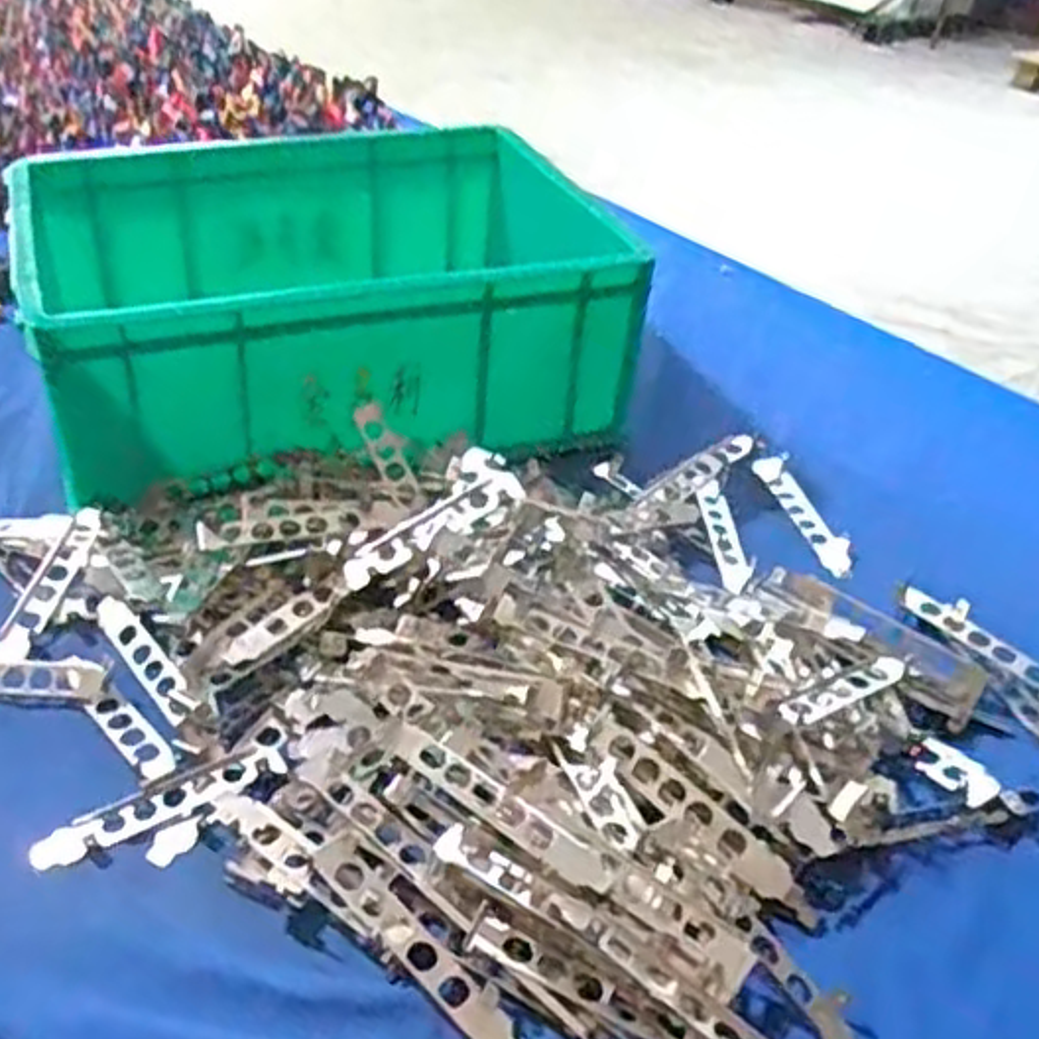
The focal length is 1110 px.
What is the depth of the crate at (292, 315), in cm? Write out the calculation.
Edges: (14, 320), (654, 263)
Real size ~ 47.8 cm
Size in pixels = sqrt((654 - 14)**2 + (320 - 263)**2) = 643 px
Distance from the camera = focal length * real size / size in pixels = 1110 * 47.8 / 643 = 82.5 cm
